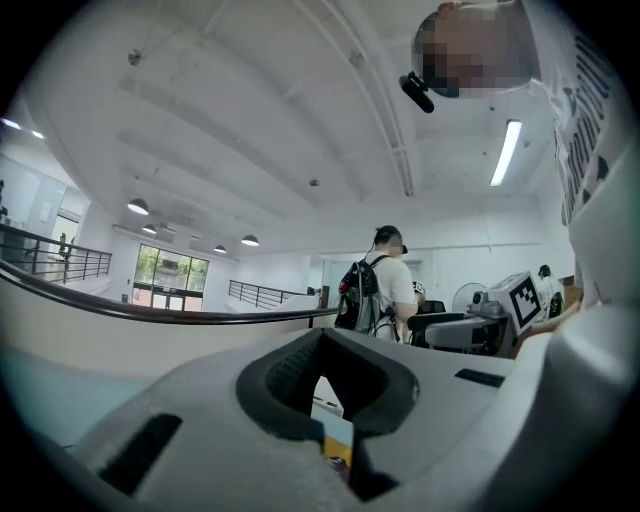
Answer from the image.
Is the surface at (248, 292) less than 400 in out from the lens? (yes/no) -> Yes
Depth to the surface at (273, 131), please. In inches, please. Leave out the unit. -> 91.0
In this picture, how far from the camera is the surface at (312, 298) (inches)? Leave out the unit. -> 140.8
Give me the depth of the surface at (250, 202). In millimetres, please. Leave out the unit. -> 4382
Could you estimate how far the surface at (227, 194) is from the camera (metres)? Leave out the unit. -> 4.069
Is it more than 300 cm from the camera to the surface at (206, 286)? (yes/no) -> Yes
